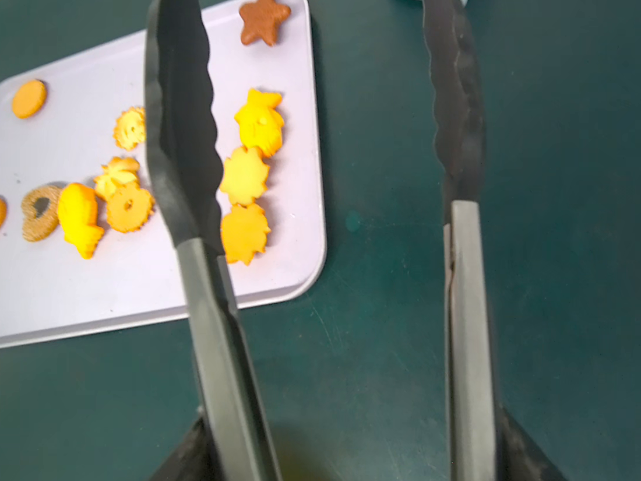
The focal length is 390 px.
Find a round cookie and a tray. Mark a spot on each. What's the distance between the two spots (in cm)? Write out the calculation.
Round cookie: at (39, 202), depth ≈ 37.1 cm
Tray: at (16, 292), depth ≈ 35.1 cm
Gap in the image plane ≈ 7.6 cm
Depth gap = 37.1 − 35.1 = 2.0 cm
Straight-line distance = √(gap in the image plane² + depth gap²) = √(7.6² + 2.0²) = 7.9 cm
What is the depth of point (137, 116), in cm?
37.3
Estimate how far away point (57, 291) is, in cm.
33.9
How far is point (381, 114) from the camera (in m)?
0.309
